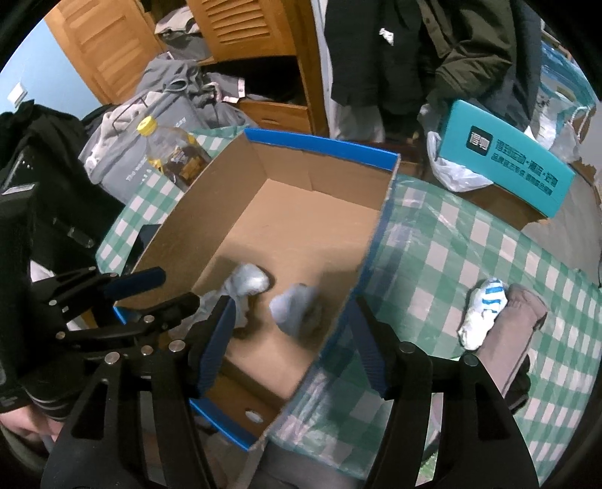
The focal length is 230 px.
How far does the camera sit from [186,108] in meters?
0.516

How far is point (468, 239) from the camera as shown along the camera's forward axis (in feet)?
0.861

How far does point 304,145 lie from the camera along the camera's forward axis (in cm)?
27.5

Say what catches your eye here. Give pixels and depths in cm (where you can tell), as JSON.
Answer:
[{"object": "brownish sock", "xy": [512, 339]}, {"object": "checked bench", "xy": [470, 241], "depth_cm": 26.1}]

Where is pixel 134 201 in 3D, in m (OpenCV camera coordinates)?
(-0.378, -0.101, 0.462)

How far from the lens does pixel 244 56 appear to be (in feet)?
1.945

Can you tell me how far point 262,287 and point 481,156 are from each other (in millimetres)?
479

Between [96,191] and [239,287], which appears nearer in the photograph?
[239,287]

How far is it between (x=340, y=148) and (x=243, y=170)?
16.1cm

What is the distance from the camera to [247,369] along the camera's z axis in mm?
260

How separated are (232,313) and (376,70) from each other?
55.4cm

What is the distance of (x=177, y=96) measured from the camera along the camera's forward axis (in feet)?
1.565

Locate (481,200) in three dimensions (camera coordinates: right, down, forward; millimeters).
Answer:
(446, -101, 404)

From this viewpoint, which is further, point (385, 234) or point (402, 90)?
point (402, 90)

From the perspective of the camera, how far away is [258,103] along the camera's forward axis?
80.2 centimetres

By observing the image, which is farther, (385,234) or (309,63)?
(309,63)

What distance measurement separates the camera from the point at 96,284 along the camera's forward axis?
0.429ft

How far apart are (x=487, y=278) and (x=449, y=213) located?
4.40 inches
